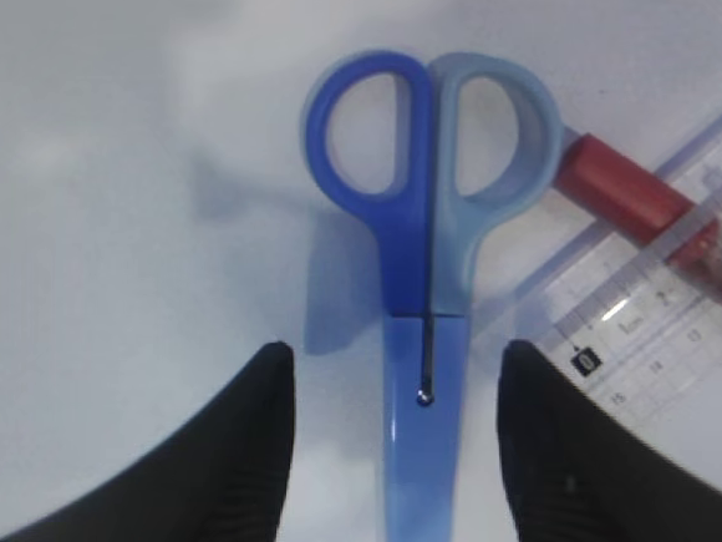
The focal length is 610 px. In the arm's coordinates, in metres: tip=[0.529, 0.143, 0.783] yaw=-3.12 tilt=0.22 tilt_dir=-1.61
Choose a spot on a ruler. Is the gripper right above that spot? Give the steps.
Ruler: at (684, 305)
Spot straight below the gripper: (395, 369)
Offset right in the picture ≈ 0.060 m
Offset up in the picture ≈ 0.014 m
Picture right, in the arm's axes = (cos(yaw), sin(yaw)) = (cos(-3.12), sin(-3.12)) = (-1.000, -0.022)
Picture up, in the arm's axes = (-sin(yaw), cos(yaw)) = (0.022, -1.000)
Move = offset right × picture right + offset up × picture up = 0.060 × (-1.000, -0.022) + 0.014 × (0.022, -1.000) = (-0.060, -0.015) m
Goal = tip + move = (0.529, 0.143) + (-0.060, -0.015) = (0.469, 0.128) m
Length of the move = √((-0.060)² + (-0.015)²) = 0.062 m
Lined up (within 0.02 m)? 0.062 ≥ 0.02, so no
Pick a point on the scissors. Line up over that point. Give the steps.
Scissors: at (425, 319)
Spot straight below the gripper: (395, 369)
Offset right in the picture ≈ 0.006 m
Offset up in the picture ≈ 0.011 m
Picture right, in the arm's axes = (cos(yaw), sin(yaw)) = (cos(-3.12), sin(-3.12)) = (-1.000, -0.022)
Picture up, in the arm's axes = (-sin(yaw), cos(yaw)) = (0.022, -1.000)
Move = offset right × picture right + offset up × picture up = 0.006 × (-1.000, -0.022) + 0.011 × (0.022, -1.000) = (-0.006, -0.011) m
Goal = tip + move = (0.529, 0.143) + (-0.006, -0.011) = (0.523, 0.132) m
Length of the move = √((-0.006)² + (-0.011)²) = 0.013 m
Lined up before moving (within 0.02 m)? 0.013 < 0.02, so yes
